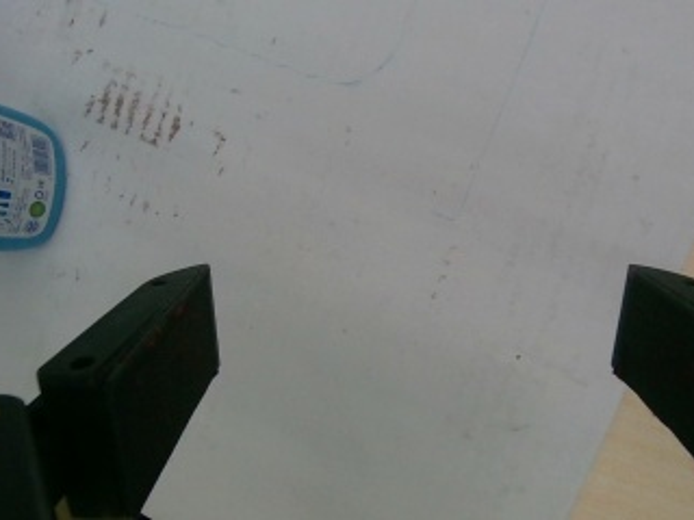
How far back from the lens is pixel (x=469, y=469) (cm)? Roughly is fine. 27 centimeters
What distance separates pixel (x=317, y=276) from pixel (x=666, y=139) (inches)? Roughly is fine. 8 inches
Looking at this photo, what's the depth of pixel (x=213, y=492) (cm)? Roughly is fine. 30 centimeters
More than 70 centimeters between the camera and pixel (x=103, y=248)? No
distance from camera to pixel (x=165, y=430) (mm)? 79 millimeters
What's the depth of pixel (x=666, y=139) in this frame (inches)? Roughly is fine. 10 inches
